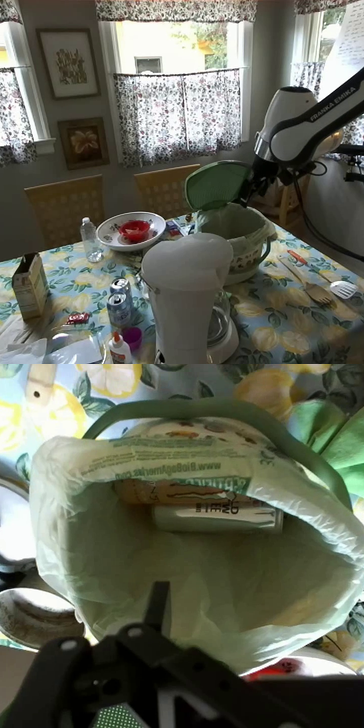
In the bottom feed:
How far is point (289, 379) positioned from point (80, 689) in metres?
0.418

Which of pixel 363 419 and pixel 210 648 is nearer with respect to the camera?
pixel 210 648

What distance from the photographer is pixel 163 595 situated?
14.2 cm

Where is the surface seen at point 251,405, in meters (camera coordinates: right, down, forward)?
(0.068, -0.138, 0.363)

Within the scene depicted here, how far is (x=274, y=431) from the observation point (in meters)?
0.376

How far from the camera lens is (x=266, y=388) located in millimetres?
428

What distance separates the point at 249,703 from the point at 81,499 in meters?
0.259

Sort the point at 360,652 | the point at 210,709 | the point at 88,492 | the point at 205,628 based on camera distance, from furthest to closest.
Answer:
the point at 360,652 > the point at 205,628 > the point at 88,492 > the point at 210,709

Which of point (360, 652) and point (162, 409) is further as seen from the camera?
point (360, 652)

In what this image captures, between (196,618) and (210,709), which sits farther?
(196,618)

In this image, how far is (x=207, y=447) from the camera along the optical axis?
0.288m

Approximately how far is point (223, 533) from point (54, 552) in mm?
234

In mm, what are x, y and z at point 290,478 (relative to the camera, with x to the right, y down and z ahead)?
(87, -54, 292)

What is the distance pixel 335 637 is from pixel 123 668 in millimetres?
673

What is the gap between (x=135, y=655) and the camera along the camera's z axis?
106mm

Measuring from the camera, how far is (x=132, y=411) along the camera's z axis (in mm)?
365

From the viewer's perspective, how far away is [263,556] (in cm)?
45.7

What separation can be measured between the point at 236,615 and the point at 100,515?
0.563 feet

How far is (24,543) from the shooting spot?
592 millimetres

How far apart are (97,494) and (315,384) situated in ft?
0.915

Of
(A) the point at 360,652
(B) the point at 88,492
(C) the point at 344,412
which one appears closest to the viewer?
(B) the point at 88,492

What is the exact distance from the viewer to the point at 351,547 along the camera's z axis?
30.9 cm

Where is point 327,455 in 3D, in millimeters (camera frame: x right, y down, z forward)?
(174, -109, 435)
